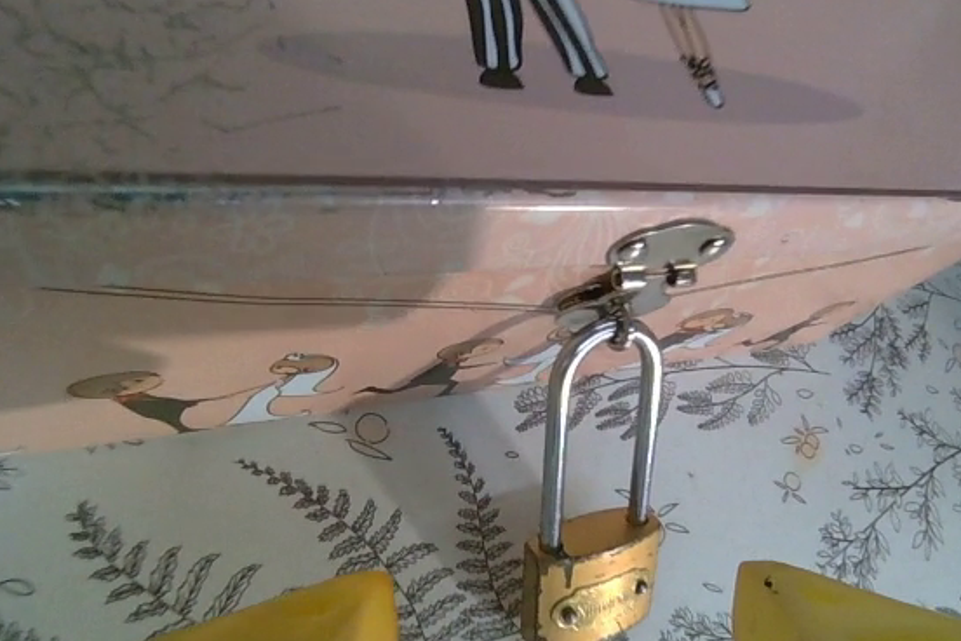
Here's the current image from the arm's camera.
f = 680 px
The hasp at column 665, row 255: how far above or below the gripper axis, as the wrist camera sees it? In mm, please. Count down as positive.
-39
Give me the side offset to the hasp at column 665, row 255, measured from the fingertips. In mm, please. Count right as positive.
16
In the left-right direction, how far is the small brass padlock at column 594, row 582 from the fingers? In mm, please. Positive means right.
7
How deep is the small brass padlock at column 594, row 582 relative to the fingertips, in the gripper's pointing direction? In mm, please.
34
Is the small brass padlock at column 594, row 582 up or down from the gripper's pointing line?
down
